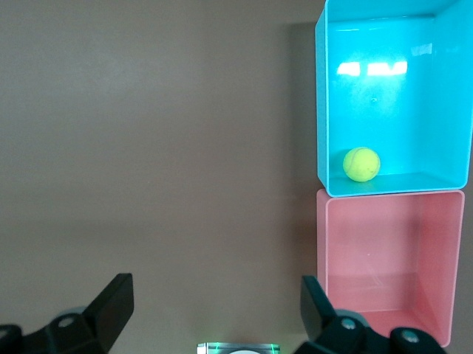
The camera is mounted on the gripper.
Let me know whether the tennis ball exceeds 10cm in width.
Nope
What's the depth of the pink bin at (388, 247) in this frame? No need to be exact. Reply in plain English.
Estimated at 62cm.
What is the direct line distance between the blue bin at (395, 58) and the tennis ball at (362, 164)? No need to be exact. Reply in plain English.
It's about 22cm.
